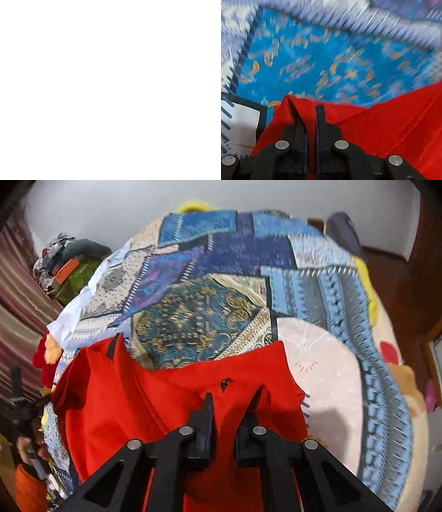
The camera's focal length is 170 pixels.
Between the point at <422, 44> and the point at <230, 27>, the lens is nearest to the point at <230, 27>.
The depth of the point at <320, 37> is 20.8 cm.
The camera depth at the point at <335, 78> is 20.4 cm.
In this image, the blue patchwork cover at <325, 55> is behind the point at <276, 95> by roughly 3.9 cm.
Comparing the point at <413, 63> with the point at <266, 64>, the nearer to the camera is the point at <266, 64>.
Measured in 3D, the distance from the point at <230, 27> to the blue patchwork cover at <325, 55> is 11.7 cm.
